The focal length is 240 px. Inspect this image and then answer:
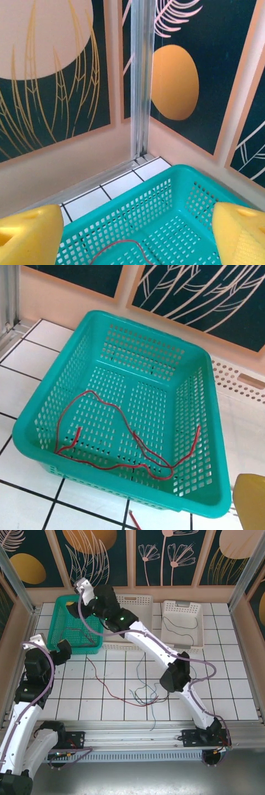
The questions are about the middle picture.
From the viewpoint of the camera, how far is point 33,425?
0.276m

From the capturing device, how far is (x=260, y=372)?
0.604 meters

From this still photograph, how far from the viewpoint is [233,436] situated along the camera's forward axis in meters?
0.517

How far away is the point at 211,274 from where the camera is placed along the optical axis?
0.474 metres

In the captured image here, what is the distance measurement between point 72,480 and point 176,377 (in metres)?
0.318

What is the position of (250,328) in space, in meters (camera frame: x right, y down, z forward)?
(0.252, -0.149, 0.536)

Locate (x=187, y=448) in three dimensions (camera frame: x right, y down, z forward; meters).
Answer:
(0.087, 0.081, 0.395)

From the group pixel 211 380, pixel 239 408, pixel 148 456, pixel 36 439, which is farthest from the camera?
pixel 239 408

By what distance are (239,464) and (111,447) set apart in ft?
0.816

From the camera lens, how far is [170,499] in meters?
0.261

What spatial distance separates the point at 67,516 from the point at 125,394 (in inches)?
10.14

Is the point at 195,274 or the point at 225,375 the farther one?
the point at 225,375

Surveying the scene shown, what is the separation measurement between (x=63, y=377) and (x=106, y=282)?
0.262 meters

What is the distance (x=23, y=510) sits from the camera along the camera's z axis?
29.5cm

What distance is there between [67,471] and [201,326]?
43.9 cm

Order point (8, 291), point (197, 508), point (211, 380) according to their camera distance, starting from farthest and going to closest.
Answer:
point (8, 291) > point (211, 380) > point (197, 508)

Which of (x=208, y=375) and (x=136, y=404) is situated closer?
(x=208, y=375)

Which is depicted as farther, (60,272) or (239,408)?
(239,408)

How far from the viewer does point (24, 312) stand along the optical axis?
58.0 cm

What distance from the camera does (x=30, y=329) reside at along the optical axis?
0.536 metres

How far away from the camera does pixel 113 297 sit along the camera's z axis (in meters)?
0.529

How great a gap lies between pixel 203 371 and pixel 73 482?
1.007ft

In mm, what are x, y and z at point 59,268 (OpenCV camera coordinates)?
(-155, -275, 500)
